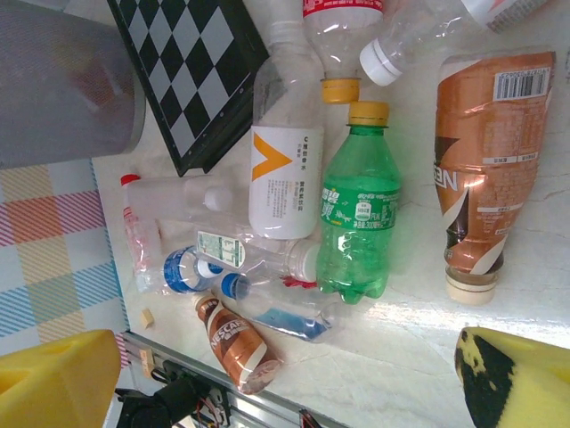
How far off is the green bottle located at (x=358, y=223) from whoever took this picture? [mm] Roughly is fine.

About 263 mm

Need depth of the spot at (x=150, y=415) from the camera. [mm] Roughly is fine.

About 535 mm

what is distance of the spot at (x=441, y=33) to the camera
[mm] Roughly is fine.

About 209 mm

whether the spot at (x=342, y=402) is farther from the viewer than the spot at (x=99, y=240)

No

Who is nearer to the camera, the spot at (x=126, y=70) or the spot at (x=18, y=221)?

The spot at (x=126, y=70)

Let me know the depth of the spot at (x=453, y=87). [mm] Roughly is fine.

About 196 mm

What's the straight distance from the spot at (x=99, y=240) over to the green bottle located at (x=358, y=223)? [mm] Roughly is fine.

About 742 mm

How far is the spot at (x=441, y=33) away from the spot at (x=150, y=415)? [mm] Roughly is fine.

About 608 mm

